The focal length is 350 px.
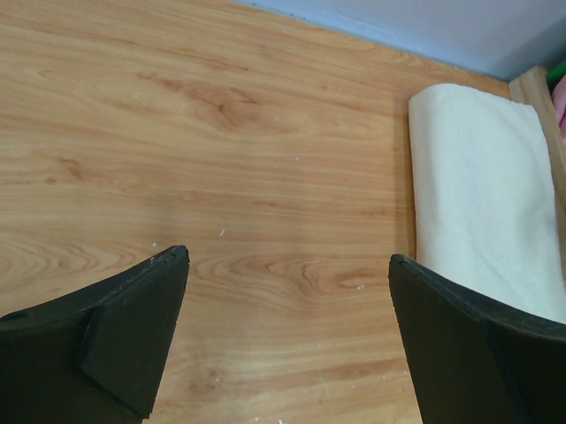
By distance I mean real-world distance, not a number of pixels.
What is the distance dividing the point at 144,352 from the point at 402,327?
90mm

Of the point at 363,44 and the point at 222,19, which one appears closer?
the point at 222,19

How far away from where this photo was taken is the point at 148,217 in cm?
31.8

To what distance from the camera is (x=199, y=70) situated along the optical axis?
0.38 metres

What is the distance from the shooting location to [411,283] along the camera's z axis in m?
0.12

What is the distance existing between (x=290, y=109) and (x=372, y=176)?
0.427 ft

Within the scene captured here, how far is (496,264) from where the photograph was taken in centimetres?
39.3

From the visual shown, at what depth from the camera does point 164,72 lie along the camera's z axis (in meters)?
0.36

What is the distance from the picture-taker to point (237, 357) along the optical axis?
315mm

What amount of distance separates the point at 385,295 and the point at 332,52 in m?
0.32

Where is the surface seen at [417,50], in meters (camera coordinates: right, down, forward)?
(0.206, -0.262, 0.544)

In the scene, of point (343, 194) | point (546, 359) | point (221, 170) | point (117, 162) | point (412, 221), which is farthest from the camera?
point (412, 221)

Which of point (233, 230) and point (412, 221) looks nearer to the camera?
point (233, 230)

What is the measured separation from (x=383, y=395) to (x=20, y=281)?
35.2 cm

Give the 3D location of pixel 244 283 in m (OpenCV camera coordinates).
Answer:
(-0.043, 0.066, 0.336)

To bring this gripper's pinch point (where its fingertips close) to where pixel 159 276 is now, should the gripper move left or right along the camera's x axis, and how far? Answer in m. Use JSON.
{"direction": "left", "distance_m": 0.043}

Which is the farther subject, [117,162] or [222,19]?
[222,19]

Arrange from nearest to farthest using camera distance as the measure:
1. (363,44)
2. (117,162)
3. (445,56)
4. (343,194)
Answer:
(117,162), (343,194), (363,44), (445,56)

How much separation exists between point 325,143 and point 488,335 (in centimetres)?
36.2

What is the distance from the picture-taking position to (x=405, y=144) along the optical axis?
47.1 cm

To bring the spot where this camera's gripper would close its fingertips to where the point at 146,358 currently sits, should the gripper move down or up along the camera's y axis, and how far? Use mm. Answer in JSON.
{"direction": "down", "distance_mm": 27}

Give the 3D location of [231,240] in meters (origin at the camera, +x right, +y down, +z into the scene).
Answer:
(-0.057, 0.025, 0.342)

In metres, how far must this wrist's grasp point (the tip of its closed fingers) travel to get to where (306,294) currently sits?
0.22

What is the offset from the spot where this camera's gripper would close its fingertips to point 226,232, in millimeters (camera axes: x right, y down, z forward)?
(-60, -1, 194)

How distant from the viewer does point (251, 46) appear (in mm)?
416

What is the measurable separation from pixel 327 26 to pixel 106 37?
290 millimetres

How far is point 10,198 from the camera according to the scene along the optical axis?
0.28 meters
